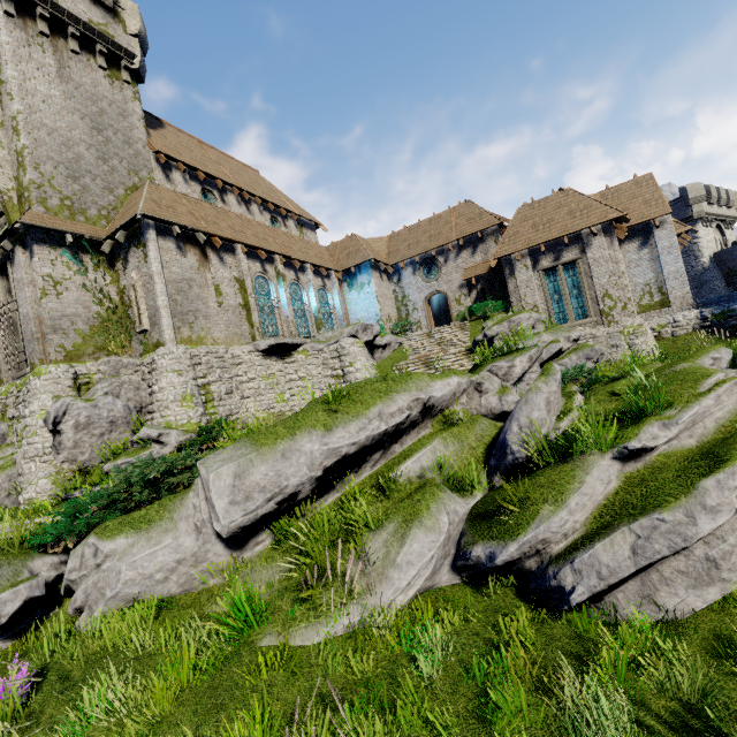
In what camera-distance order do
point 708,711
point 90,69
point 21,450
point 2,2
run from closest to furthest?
point 708,711 < point 21,450 < point 2,2 < point 90,69

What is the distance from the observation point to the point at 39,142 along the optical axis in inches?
630

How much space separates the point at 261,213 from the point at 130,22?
11.5 meters

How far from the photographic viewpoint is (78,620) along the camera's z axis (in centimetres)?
658

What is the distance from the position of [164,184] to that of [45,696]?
22.8 meters

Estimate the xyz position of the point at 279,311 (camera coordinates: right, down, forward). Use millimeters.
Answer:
(-5408, -3454, 22328)

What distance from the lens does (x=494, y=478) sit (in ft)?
25.1

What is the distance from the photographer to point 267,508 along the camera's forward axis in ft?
23.4

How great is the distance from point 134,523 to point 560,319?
22.5m

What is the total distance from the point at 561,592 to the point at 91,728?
628 cm

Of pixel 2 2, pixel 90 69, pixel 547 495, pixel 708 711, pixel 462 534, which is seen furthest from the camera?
pixel 90 69

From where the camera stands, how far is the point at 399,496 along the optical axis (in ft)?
25.0

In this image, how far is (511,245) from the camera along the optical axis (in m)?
22.6

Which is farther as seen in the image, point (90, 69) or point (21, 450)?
point (90, 69)

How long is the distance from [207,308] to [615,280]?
2171 centimetres

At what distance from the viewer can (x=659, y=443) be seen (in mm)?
5754

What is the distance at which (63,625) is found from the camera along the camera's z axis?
6887 millimetres

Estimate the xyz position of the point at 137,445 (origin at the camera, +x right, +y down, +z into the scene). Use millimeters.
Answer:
(-8366, 2775, 13352)

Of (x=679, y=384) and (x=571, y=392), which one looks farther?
(x=571, y=392)

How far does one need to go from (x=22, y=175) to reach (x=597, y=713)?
77.2 feet

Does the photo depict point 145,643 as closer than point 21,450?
Yes

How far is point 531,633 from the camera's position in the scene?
5.00 m

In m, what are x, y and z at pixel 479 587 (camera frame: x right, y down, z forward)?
(1.93, 3.81, 6.41)
